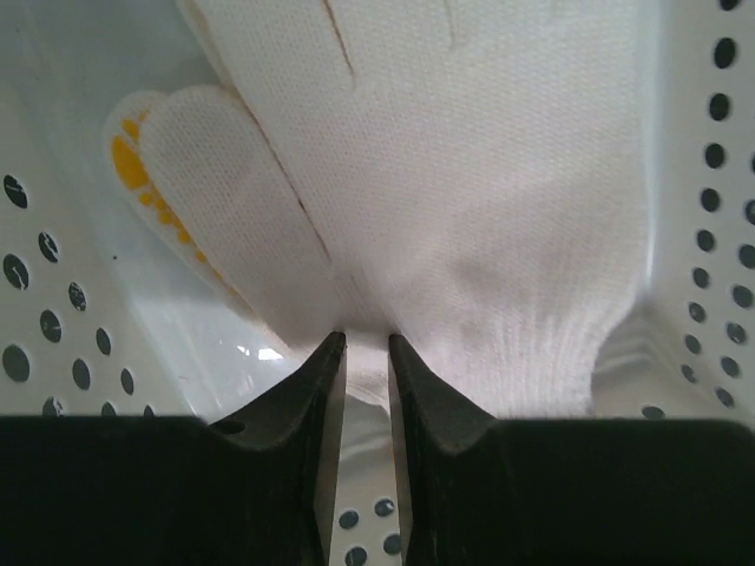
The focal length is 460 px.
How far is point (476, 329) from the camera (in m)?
0.152
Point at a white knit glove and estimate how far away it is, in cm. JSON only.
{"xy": [428, 177], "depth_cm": 13.5}
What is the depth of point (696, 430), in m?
0.033
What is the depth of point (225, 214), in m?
0.129
